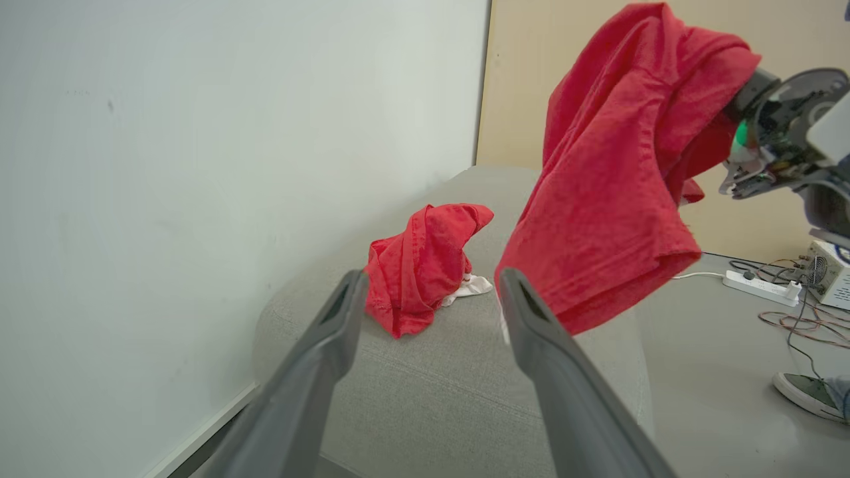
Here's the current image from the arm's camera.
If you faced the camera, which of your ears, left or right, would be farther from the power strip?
right
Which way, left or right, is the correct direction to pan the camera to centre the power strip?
right
